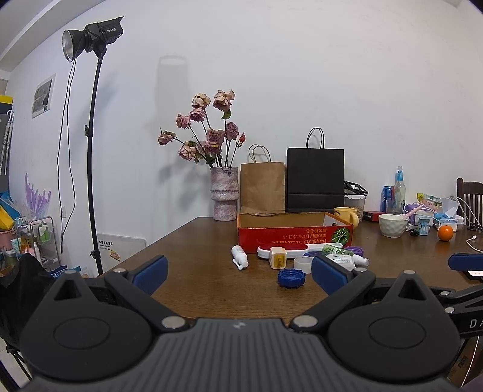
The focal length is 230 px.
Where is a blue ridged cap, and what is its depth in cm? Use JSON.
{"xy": [290, 278], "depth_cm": 39.2}
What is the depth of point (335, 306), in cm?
6.6
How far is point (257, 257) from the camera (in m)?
0.555
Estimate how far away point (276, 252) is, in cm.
48.0
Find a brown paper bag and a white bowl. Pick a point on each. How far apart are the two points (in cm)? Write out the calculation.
Brown paper bag: at (262, 180), depth: about 100.8 cm
White bowl: at (391, 225), depth: about 63.8 cm
Gap in the image plane: about 45.0 cm
Depth gap = 100.8 - 63.8 = 37.0 cm
Straight-line distance = sqrt(gap in the image plane^2 + depth gap^2) = sqrt(45.0^2 + 37.0^2) = 58.3 cm
